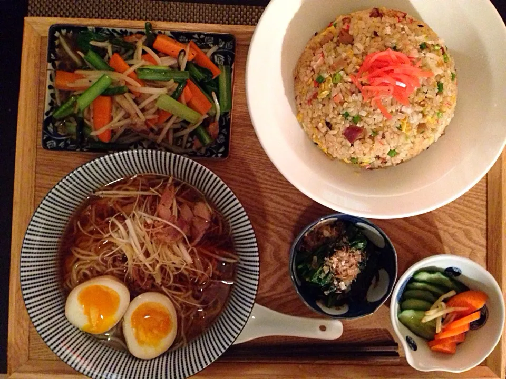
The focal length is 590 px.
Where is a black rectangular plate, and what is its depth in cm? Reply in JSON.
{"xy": [119, 32], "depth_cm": 52.5}
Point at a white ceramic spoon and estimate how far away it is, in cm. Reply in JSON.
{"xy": [287, 326], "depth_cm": 50.8}
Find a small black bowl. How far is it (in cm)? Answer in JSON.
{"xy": [377, 283], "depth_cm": 52.1}
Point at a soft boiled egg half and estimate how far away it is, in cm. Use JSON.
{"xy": [97, 304], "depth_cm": 49.2}
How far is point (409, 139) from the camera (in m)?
0.45
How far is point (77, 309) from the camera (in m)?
0.49
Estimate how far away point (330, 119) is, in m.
0.45
